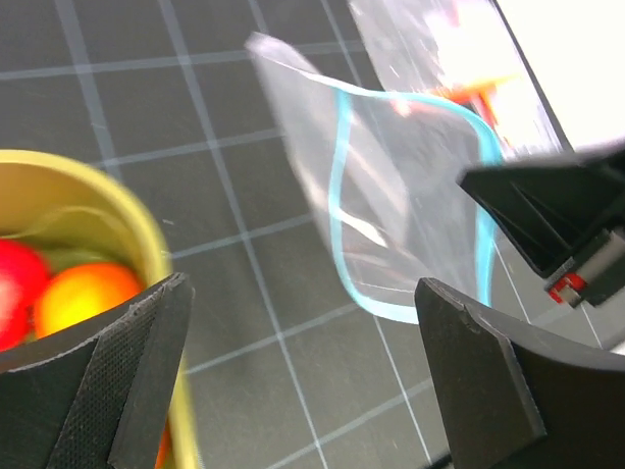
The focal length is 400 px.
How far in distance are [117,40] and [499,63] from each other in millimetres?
544

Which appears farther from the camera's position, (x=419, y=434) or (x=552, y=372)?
(x=419, y=434)

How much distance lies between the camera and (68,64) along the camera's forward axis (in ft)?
1.325

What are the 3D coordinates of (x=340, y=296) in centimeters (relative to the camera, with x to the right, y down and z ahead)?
(3.0, 6.6, 43.2)

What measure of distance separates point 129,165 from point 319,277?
8.80 inches

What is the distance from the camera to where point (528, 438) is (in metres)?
0.075

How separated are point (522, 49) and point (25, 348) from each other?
0.788 m

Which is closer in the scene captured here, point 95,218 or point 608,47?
point 95,218

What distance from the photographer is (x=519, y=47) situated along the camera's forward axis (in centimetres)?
66.3

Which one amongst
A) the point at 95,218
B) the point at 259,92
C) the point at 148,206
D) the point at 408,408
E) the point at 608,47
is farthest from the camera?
the point at 608,47

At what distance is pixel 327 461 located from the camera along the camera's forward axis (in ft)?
1.243

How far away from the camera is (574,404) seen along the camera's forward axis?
6.2cm

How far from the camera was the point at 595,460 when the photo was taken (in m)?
0.062

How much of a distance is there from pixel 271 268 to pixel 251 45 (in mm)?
277

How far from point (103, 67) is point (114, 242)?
0.229 m

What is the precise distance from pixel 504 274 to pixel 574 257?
1.161 feet

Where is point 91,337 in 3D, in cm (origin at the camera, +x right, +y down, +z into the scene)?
(-4.8, 2.3, 8.7)

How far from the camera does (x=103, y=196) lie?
0.733ft

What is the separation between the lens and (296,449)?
1.222ft

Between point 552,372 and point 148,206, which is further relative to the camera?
point 148,206

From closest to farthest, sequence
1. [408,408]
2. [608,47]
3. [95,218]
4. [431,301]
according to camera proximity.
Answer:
[431,301]
[95,218]
[408,408]
[608,47]

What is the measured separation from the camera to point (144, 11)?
1.477 feet

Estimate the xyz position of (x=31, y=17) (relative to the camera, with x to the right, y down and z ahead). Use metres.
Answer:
(-0.286, -0.220, 0.405)
